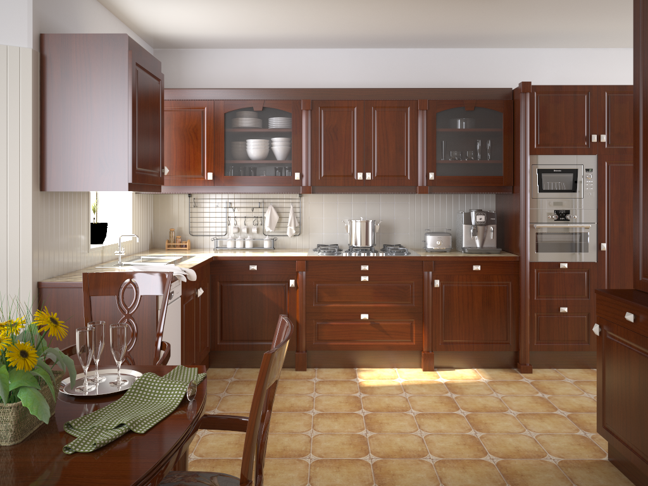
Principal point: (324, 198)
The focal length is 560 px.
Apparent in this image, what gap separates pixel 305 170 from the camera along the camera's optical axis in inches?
161

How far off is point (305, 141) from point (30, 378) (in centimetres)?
312

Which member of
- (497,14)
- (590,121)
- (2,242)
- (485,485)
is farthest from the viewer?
(590,121)

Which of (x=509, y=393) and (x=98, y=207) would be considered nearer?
(x=509, y=393)

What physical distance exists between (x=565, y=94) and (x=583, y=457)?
243cm

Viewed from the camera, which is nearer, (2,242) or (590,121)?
(2,242)

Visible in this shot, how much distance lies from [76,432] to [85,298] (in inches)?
42.4

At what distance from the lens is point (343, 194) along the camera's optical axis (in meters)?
4.57

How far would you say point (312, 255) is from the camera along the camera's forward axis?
3986 mm

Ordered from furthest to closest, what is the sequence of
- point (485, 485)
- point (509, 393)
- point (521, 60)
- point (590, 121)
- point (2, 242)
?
point (521, 60) > point (590, 121) > point (509, 393) > point (2, 242) > point (485, 485)

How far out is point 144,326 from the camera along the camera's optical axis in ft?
8.99

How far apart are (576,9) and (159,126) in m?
2.73

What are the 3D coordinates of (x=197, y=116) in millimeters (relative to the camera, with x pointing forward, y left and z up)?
(4112, 928, 604)

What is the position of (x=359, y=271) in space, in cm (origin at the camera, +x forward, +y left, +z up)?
(399, -25, -52)

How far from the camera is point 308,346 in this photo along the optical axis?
3.99 meters

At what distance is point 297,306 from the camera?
13.0ft

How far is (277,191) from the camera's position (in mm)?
4126

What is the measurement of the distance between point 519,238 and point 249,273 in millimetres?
1940

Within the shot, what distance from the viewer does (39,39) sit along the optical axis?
9.08 feet

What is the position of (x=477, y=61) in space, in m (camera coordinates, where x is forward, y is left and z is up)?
(4.56, -1.25, 1.12)

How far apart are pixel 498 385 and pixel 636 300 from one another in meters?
1.55

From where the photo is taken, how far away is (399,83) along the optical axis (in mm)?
4563

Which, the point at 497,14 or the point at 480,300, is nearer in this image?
the point at 497,14
